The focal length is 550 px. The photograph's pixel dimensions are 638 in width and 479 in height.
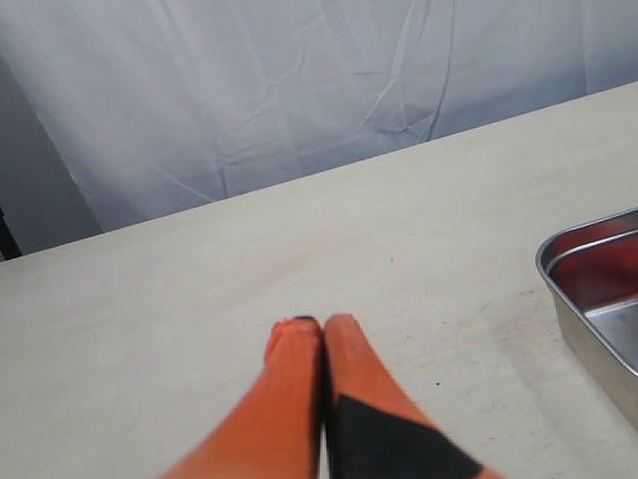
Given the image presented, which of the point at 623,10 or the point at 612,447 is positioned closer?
the point at 612,447

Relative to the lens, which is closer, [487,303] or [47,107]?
[487,303]

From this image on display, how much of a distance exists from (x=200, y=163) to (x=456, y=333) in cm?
46.8

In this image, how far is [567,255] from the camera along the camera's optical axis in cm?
36.2

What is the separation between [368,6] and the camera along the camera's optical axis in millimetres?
662

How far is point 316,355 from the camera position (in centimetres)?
9.8

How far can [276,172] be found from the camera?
2.497 ft

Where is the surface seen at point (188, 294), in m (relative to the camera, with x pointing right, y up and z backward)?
(-0.125, -0.052, -0.533)

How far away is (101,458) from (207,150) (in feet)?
1.453

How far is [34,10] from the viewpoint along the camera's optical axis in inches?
24.95

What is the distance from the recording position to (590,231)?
0.361 metres

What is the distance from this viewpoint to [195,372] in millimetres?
435

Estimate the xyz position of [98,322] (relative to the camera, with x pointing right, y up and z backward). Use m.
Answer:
(-0.208, -0.078, -0.531)

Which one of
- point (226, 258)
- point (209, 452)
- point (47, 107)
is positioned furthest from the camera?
point (47, 107)

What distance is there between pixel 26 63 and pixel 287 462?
28.86 inches

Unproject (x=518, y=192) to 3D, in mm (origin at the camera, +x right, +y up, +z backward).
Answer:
(192, 45, -536)

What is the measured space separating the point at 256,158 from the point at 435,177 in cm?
26.1

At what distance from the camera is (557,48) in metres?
0.714

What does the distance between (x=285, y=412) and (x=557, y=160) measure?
0.555 meters

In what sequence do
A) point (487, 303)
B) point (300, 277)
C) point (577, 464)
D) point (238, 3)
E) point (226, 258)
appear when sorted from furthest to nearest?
point (238, 3)
point (226, 258)
point (300, 277)
point (487, 303)
point (577, 464)

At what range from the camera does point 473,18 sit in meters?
0.682

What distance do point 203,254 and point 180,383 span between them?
0.186 metres

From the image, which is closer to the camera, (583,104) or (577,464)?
(577,464)
